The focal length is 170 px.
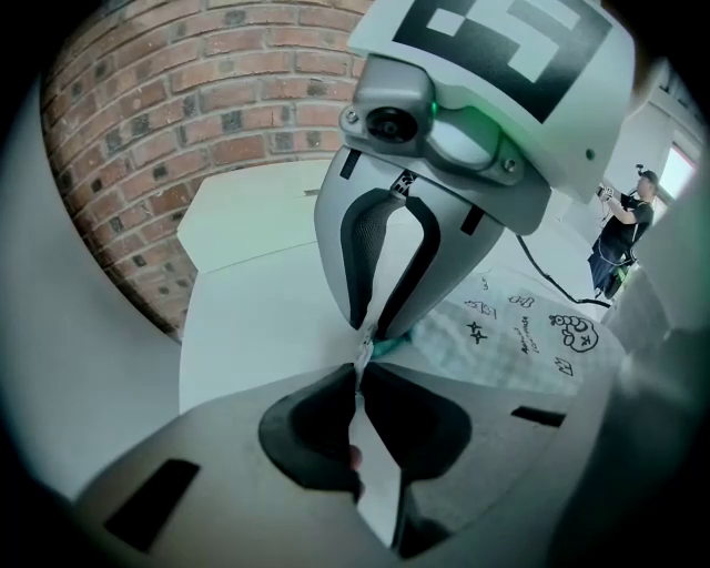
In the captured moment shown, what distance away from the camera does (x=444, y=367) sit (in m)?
0.105

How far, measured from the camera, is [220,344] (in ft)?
0.374

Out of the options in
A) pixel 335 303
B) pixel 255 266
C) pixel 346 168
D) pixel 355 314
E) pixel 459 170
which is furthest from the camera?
pixel 255 266

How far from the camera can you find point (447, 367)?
0.104 m

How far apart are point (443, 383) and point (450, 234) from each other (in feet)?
0.256

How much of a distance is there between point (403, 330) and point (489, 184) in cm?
10.7

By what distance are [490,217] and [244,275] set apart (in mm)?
219

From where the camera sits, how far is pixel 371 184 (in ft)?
0.309

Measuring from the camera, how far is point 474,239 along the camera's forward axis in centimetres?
8.3

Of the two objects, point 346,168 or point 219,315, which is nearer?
point 346,168

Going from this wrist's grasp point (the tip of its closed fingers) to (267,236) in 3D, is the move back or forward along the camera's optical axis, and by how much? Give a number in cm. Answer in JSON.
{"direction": "forward", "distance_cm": 6.5}

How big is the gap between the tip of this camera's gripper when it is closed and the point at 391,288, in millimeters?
81

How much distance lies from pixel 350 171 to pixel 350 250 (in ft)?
0.171

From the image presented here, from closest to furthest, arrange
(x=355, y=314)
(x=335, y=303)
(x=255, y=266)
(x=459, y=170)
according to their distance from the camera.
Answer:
(x=459, y=170) < (x=355, y=314) < (x=335, y=303) < (x=255, y=266)

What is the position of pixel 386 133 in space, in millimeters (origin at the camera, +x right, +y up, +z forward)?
(15, 75, 67)

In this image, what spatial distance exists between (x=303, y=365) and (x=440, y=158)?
0.498 feet

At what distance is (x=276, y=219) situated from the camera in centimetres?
16.8

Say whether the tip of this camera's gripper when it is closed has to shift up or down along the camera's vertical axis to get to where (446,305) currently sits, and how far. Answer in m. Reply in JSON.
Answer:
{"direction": "up", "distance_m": 0.034}

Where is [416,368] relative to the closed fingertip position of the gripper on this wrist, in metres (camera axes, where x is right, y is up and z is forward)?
(0.036, -0.009, 0.001)

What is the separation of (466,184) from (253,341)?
179 mm

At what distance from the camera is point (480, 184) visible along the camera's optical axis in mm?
66

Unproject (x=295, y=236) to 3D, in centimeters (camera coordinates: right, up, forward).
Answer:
(-7.3, 5.7, 19.3)

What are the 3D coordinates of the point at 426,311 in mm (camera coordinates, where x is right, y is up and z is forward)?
(49, -19, 111)

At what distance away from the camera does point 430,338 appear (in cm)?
11.7

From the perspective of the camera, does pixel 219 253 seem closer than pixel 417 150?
No

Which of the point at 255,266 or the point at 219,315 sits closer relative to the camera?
the point at 219,315

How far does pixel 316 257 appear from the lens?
191mm
